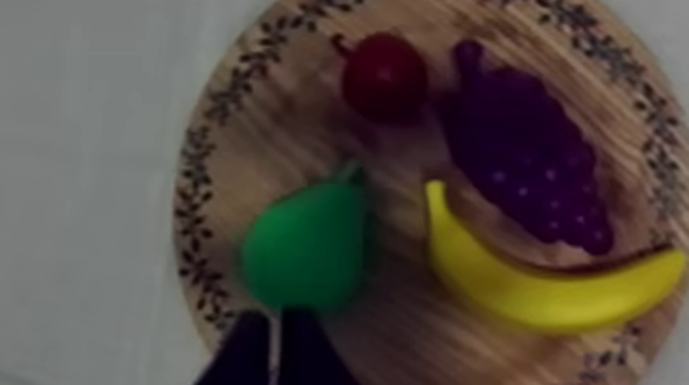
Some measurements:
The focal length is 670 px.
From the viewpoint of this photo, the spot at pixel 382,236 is 37.6 cm away.
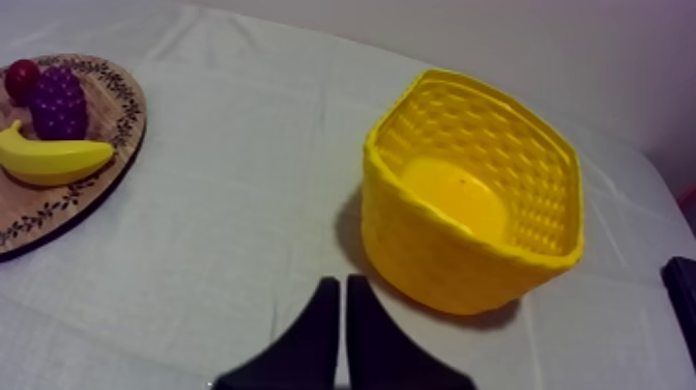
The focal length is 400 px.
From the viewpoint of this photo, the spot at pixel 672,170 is 74.5 cm away.
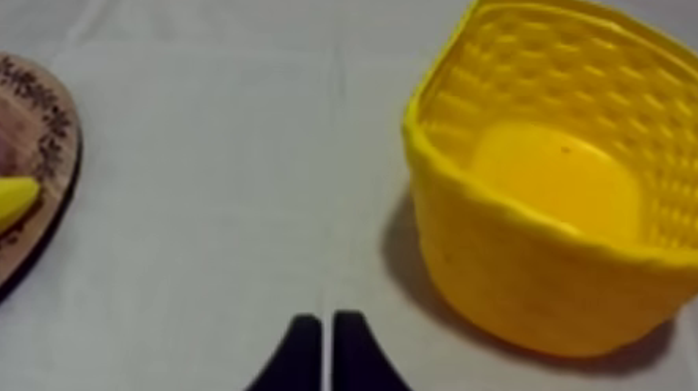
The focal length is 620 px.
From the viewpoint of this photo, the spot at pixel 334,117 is 43.0 cm away.
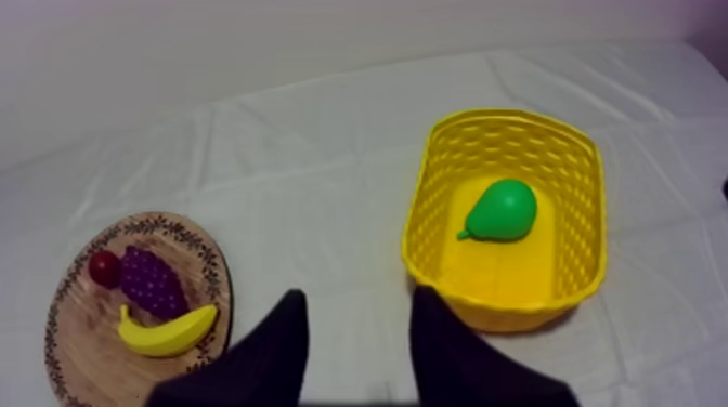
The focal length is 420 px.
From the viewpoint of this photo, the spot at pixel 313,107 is 60.4 cm away.
